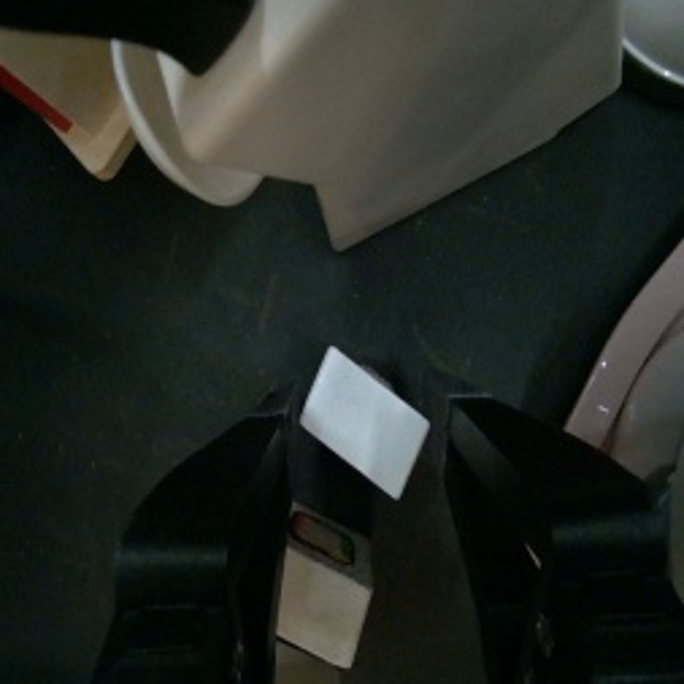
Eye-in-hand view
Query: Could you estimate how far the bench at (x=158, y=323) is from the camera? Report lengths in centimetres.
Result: 18cm
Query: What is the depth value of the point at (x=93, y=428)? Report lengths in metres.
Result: 0.18m
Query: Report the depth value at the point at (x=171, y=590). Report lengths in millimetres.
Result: 70mm
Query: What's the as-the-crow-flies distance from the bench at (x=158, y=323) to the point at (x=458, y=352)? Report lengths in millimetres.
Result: 124mm
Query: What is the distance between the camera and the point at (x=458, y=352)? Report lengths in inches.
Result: 7in
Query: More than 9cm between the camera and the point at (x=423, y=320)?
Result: yes
